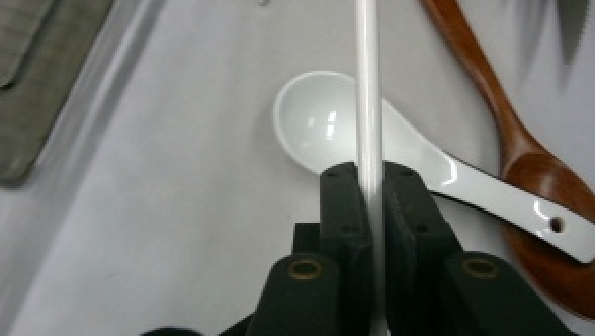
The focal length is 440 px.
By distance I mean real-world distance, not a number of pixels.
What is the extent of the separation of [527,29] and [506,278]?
0.541ft

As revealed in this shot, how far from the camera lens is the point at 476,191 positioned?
160mm

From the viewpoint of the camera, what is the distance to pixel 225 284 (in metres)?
0.181

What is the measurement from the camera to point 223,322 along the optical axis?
0.582 feet

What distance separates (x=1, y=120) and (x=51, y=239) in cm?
5.3

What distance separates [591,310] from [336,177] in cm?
11.5

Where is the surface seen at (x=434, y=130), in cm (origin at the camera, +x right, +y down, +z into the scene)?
(5.9, -1.6, 18.5)

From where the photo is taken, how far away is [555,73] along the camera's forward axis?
0.184 meters

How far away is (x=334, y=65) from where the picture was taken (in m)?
0.198

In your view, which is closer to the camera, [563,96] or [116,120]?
[563,96]

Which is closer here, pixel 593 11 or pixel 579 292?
pixel 579 292

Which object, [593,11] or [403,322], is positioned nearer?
[403,322]

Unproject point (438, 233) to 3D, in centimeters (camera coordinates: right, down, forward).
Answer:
(2.5, 1.2, 7.6)

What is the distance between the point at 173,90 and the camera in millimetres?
205

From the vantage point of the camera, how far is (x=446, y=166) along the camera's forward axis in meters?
0.165

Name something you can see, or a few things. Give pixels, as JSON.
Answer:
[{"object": "long white chopstick", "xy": [367, 47]}]

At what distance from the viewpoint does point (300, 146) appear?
174 mm

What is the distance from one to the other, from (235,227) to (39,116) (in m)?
0.098
